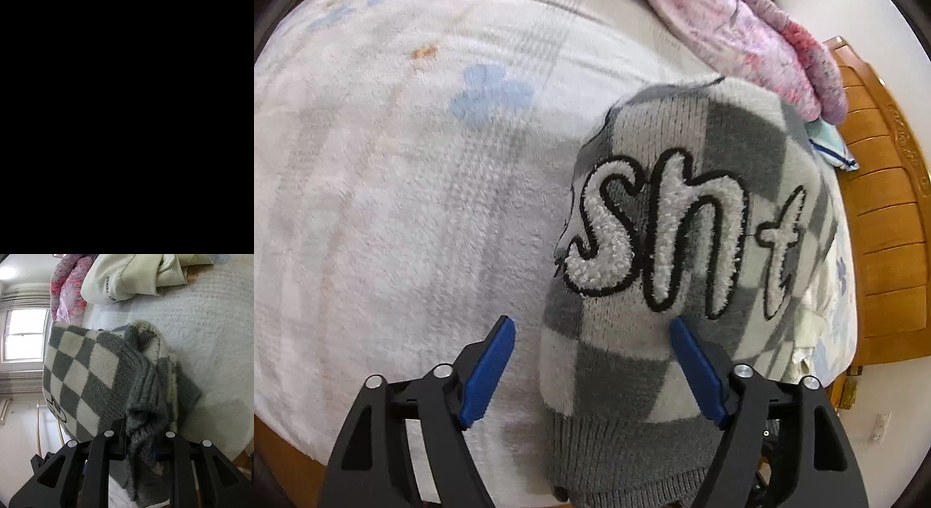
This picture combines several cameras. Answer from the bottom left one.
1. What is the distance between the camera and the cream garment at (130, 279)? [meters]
Its depth is about 0.16 m.
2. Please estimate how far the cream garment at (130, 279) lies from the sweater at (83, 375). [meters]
It comes to 0.18 m.
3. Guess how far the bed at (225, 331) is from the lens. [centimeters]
9 cm.
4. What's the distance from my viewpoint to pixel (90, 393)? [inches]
Estimated at 5 in.
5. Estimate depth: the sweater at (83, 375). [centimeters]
About 13 cm.
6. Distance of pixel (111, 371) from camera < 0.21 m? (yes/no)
yes
